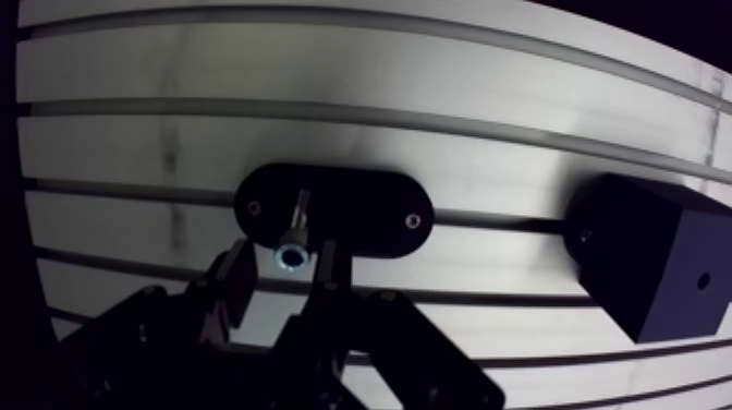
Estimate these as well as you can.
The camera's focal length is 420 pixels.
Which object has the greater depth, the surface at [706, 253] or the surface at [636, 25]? surface at [636, 25]
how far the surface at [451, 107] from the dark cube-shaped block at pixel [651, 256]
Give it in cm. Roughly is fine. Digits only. 13
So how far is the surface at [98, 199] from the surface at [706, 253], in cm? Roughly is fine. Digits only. 34
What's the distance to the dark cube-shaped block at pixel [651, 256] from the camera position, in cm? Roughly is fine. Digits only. 17
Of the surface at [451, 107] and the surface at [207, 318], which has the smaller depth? surface at [207, 318]
